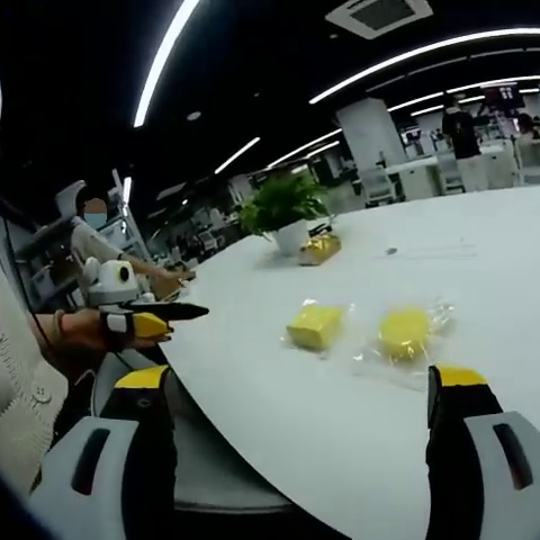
[request] Which direction, right or left in the image, do you nudge the rounder block at (404, 332) to move it nearer the potted plant?
[reply] left
[request] To push the rounder block at (404, 332) away from the potted plant, which side of the rounder block at (404, 332) does my hand go on, right or left, from the camera's view?
[reply] left
